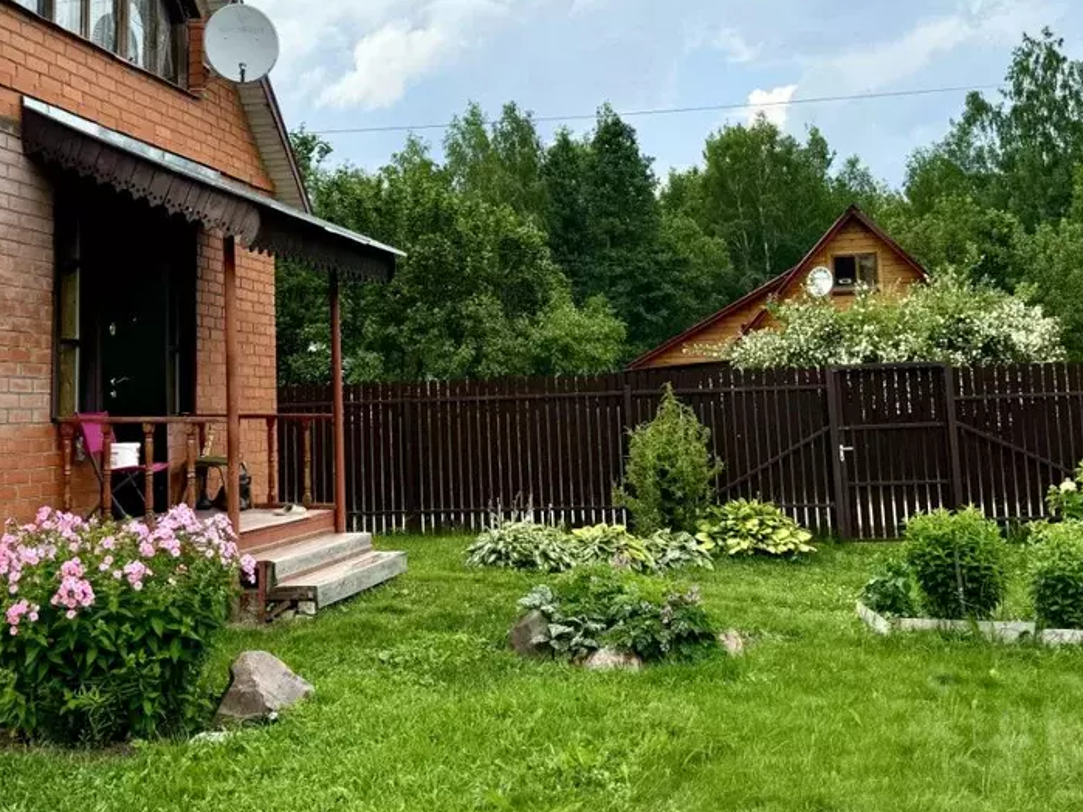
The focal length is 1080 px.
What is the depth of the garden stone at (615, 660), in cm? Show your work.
Endpoints: (583, 663), (640, 663)
Real size ≈ 29.5 cm
Apparent size = 640 - 583 = 57 px
Depth = focal length × real size / apparent size = 1080 × 29.5 / 57 = 558.9 cm
